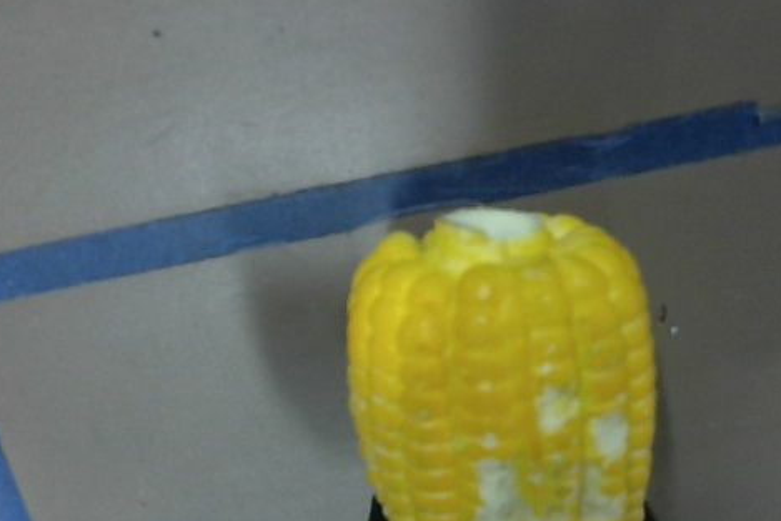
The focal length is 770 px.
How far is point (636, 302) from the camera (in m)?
0.12
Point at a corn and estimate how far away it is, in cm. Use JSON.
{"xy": [502, 368], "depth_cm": 11.3}
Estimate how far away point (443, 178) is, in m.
0.16
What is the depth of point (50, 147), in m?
0.15
